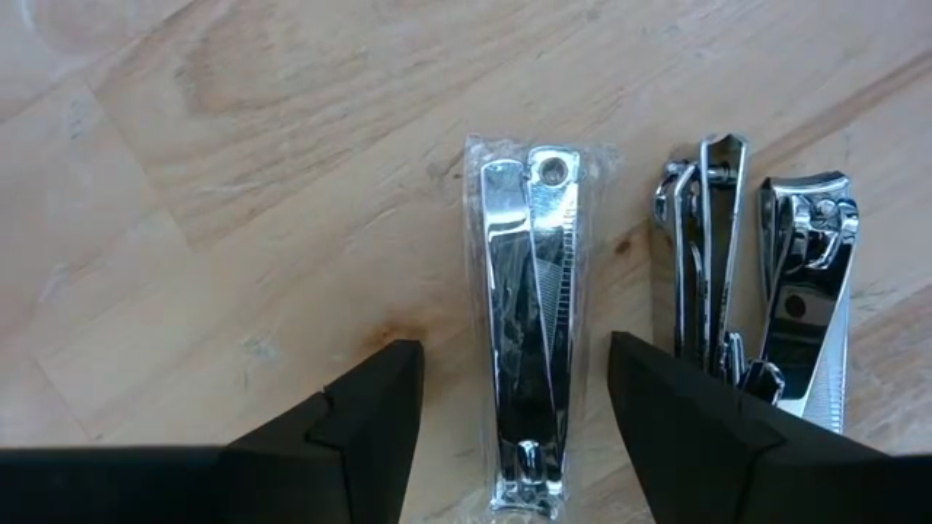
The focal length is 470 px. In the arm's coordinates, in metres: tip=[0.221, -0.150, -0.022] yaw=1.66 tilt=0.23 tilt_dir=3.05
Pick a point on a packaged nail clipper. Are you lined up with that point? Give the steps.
Packaged nail clipper: pixel (526, 328)
Where the gripper would land: (513, 349)
Gap right in the image ≈ 0.001 m
Gap up in the image ≈ 0.008 m
Image right, in the arm's axes = (cos(yaw), sin(yaw)) = (cos(1.66), sin(1.66)) = (-0.089, 0.996)
Image up, in the arm's axes = (-sin(yaw), cos(yaw)) = (-0.996, -0.089)
Move = gap right × image right + gap up × image up = 0.001 × (-0.089, 0.996) + 0.008 × (-0.996, -0.089) = (-0.008, 0.000) m
New position = tip + move = (0.221, -0.150) + (-0.008, 0.000) = (0.213, -0.150) m
Distance to move = √((-0.008)² + 0.000²) = 0.008 m
Lined up (within 0.02 m)? 0.008 < 0.02, so yes
